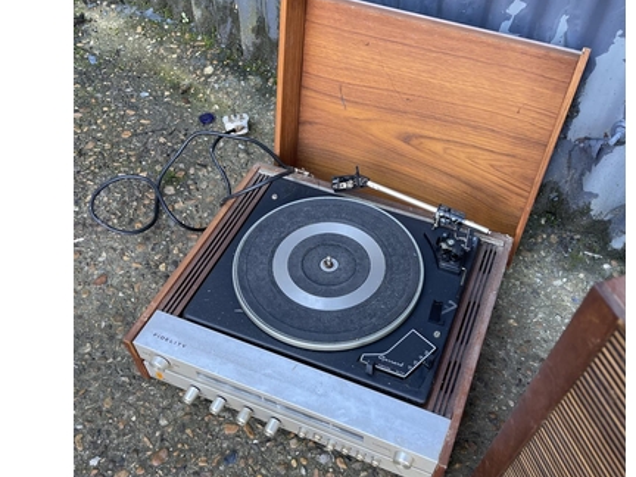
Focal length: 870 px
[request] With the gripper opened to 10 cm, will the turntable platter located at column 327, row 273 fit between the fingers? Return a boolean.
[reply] False
